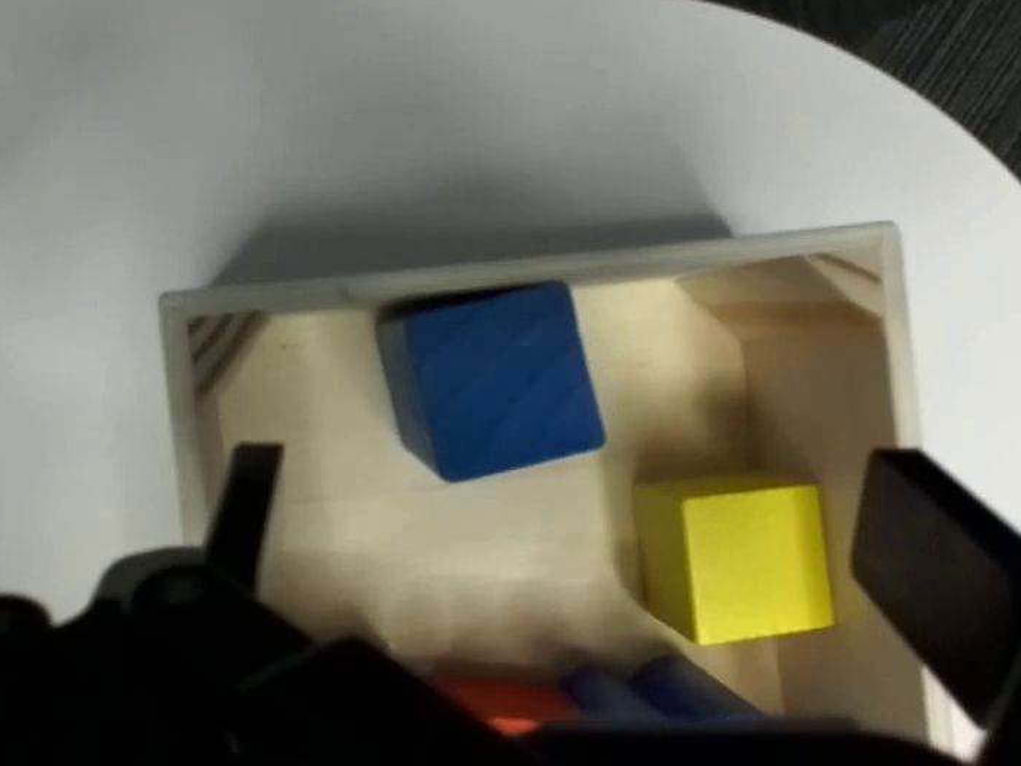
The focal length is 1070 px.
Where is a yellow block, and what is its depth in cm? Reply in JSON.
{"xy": [744, 563], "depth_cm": 22.3}
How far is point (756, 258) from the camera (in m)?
0.19
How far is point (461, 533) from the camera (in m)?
0.25
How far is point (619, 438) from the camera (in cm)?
25.3
